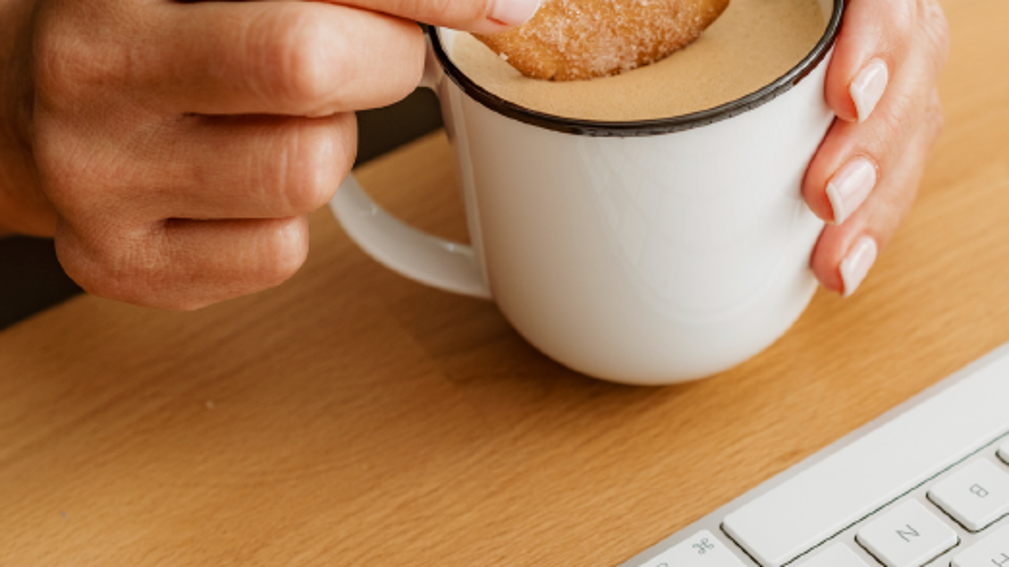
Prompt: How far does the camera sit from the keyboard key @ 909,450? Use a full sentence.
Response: Along the camera's viewing axis, the keyboard key @ 909,450 is 39.7 centimeters out.

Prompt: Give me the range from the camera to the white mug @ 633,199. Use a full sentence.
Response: The white mug @ 633,199 appears at a camera distance of 37.3 centimeters.

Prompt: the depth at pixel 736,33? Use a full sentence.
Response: Relative to the camera, pixel 736,33 sits at a depth of 40.9 centimeters.

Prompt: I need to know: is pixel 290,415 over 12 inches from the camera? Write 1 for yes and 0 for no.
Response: 1

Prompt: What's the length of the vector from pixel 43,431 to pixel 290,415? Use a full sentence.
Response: The distance of pixel 43,431 from pixel 290,415 is about 5.9 centimeters.

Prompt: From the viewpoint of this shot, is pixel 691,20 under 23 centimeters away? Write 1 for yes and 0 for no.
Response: 0

